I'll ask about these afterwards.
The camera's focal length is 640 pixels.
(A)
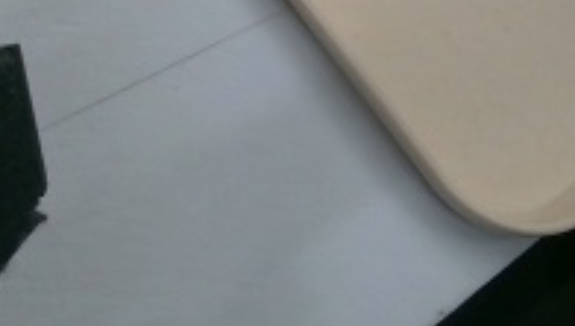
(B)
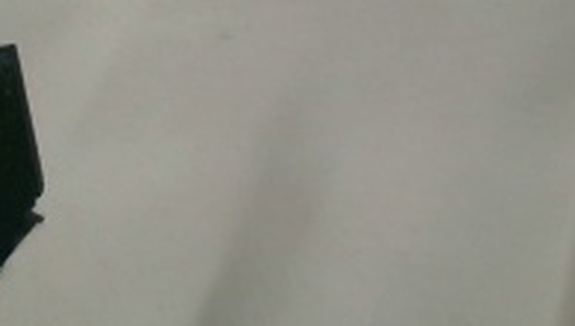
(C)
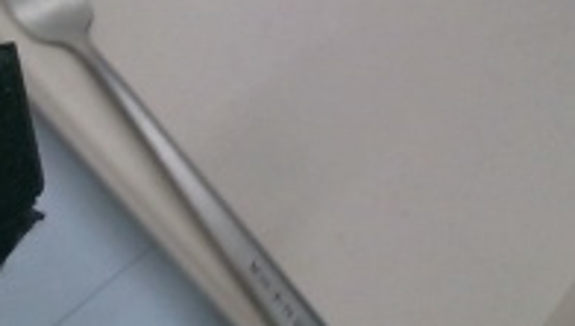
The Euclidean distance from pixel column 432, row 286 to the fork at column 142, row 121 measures 0.104 m.
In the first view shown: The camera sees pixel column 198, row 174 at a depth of 0.185 m.
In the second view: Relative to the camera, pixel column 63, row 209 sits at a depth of 0.180 m.
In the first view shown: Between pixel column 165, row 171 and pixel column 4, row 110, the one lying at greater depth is pixel column 165, row 171.
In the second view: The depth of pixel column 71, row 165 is 0.185 m.
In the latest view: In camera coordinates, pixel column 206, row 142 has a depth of 0.204 m.
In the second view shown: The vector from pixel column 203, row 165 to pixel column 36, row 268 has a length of 0.053 m.
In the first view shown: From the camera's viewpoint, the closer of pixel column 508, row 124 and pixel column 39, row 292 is pixel column 39, row 292.
